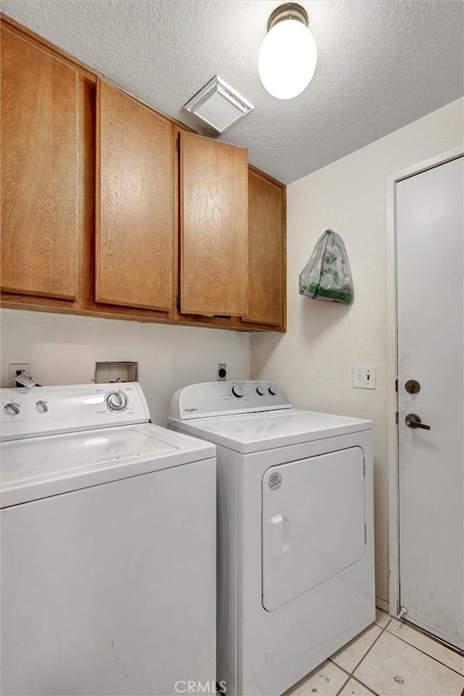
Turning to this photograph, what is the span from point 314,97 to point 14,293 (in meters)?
1.49

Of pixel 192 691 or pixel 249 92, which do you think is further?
pixel 249 92

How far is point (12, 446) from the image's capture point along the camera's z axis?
113 centimetres

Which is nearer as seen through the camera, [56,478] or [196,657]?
[56,478]

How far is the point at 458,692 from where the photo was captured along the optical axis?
126cm

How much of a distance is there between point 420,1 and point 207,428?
1.68 metres

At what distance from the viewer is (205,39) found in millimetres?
1248

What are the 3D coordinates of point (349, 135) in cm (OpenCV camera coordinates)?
(62, -111, 177)

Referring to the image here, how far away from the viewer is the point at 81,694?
33.8 inches

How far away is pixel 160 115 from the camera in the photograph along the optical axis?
1587 mm

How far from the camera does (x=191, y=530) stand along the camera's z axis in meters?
1.06

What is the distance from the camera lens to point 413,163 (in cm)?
166

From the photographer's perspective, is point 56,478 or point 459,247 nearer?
point 56,478

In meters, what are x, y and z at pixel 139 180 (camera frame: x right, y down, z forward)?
(-0.40, -0.73, 1.49)

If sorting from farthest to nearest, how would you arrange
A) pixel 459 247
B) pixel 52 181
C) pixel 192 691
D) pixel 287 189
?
pixel 287 189, pixel 459 247, pixel 52 181, pixel 192 691

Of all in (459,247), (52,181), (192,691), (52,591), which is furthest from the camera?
(459,247)

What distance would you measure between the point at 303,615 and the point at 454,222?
1756 millimetres

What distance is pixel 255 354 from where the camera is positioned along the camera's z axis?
2.44 meters

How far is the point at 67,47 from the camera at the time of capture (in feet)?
4.19

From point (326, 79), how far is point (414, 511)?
6.43ft

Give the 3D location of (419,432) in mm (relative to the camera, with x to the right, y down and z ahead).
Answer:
(889, 401, 1612)

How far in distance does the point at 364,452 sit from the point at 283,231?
146cm

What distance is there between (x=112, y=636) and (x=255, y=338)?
1.82 m
